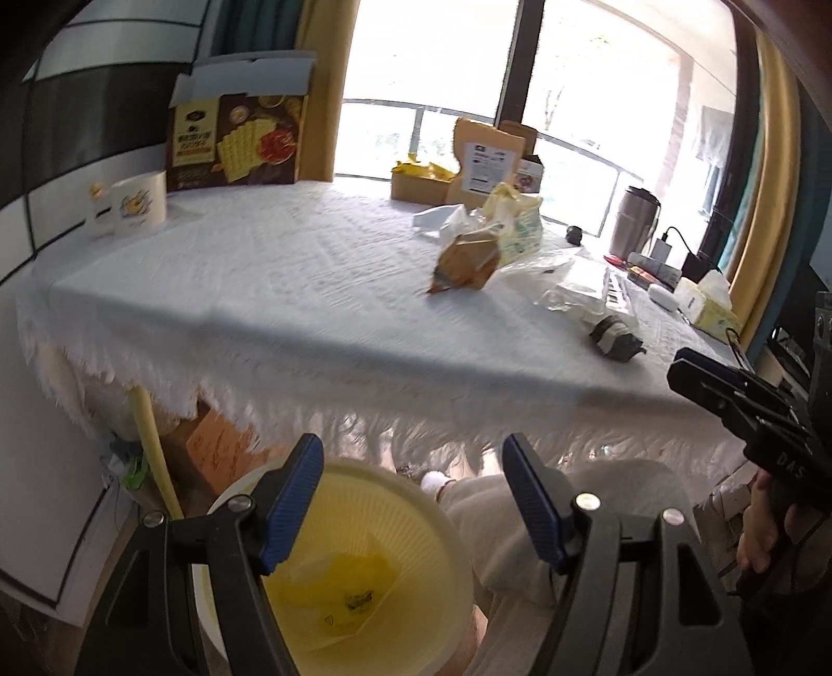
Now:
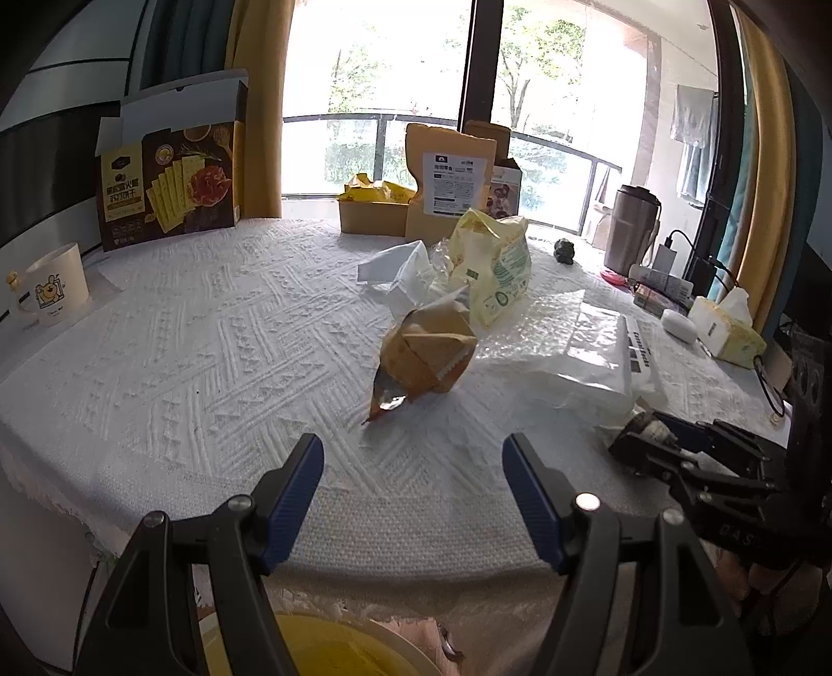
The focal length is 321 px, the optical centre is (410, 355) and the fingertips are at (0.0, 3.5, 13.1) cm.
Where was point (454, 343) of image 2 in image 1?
[490, 245]
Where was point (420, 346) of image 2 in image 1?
[468, 249]
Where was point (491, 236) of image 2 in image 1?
[515, 200]
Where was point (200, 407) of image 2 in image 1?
[305, 277]
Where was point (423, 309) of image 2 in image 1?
[467, 234]
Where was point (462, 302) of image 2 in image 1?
[494, 231]
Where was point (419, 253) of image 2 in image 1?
[461, 211]
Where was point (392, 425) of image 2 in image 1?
[445, 297]
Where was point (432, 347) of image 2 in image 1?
[475, 249]
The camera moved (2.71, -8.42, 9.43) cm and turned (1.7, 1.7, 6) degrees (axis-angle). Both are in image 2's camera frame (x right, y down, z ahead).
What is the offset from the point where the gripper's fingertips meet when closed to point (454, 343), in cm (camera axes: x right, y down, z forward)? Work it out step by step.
Match in image 1: (490, 245)
Lens distortion: too large to triangulate
Estimated depth ≈ 17.1 cm
Right of the camera = (x - centre x) * depth / focal length = (454 - 410) * 17.1 / 321 = 2.3 cm
Down from the camera = (y - centre y) * depth / focal length = (343 - 355) * 17.1 / 321 = -0.6 cm
From the fingertips = (right, down, depth) - fingertips = (2.3, -0.6, 17.1) - (0.0, 3.5, 13.1) = (2.3, -4.1, 4.0) cm
Is that point where the fingertips would close? no
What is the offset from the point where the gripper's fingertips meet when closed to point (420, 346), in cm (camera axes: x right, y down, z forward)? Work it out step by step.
Match in image 1: (468, 249)
Lens distortion: too large to triangulate
Estimated depth ≈ 17.9 cm
Right of the camera = (x - centre x) * depth / focal length = (420 - 410) * 17.9 / 321 = 0.6 cm
Down from the camera = (y - centre y) * depth / focal length = (346 - 355) * 17.9 / 321 = -0.5 cm
From the fingertips = (right, down, depth) - fingertips = (0.6, -0.5, 17.9) - (0.0, 3.5, 13.1) = (0.6, -4.0, 4.8) cm
Is that point where the fingertips would close? no
